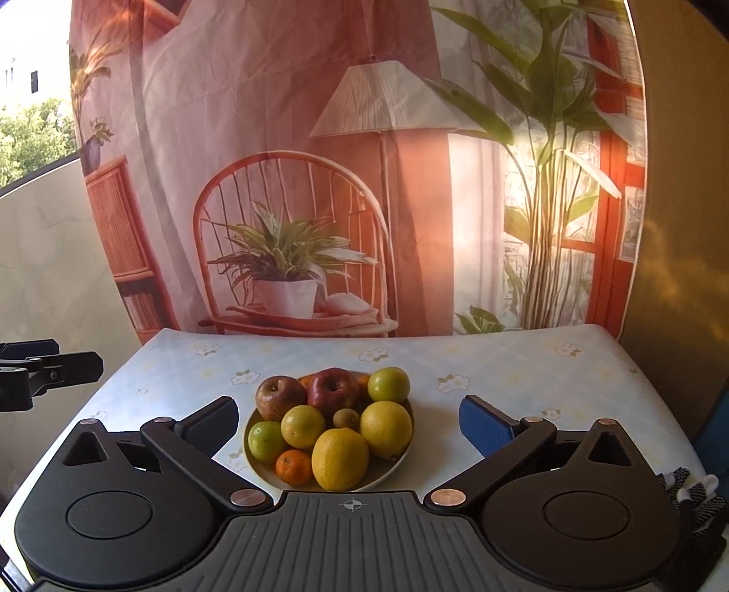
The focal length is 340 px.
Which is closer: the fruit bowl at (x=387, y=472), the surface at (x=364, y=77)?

The fruit bowl at (x=387, y=472), by the look of it.

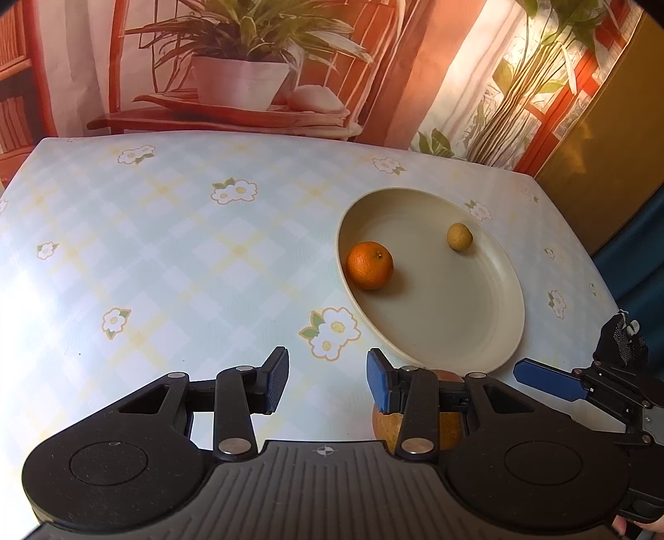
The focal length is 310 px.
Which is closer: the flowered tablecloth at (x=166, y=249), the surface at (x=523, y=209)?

The flowered tablecloth at (x=166, y=249), by the look of it.

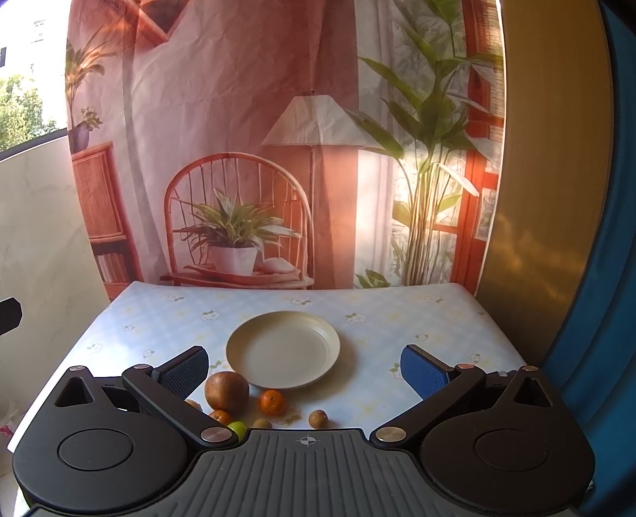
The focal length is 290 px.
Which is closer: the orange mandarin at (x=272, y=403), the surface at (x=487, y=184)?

The orange mandarin at (x=272, y=403), by the look of it.

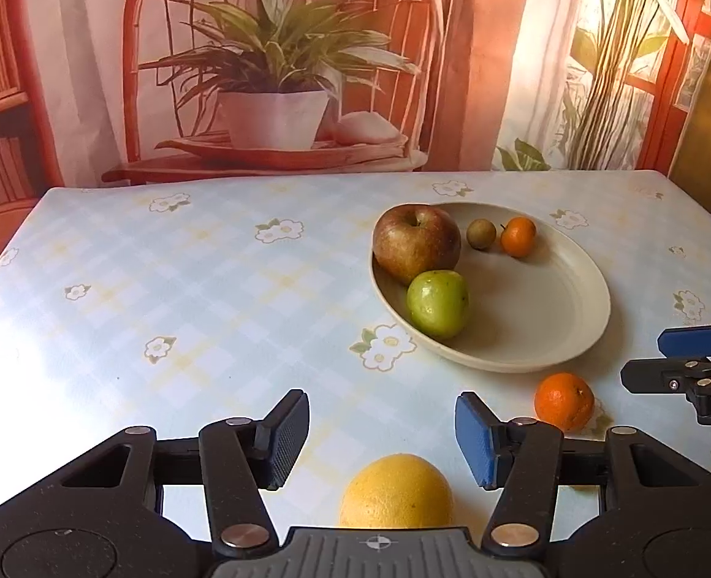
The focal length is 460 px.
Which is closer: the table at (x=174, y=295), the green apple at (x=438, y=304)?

The green apple, by the look of it.

